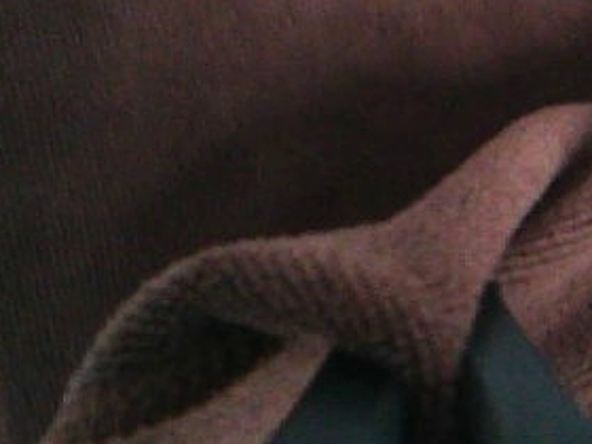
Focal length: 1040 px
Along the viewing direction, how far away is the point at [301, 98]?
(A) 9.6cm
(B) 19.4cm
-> B
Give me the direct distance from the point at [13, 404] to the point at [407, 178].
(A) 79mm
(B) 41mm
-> A
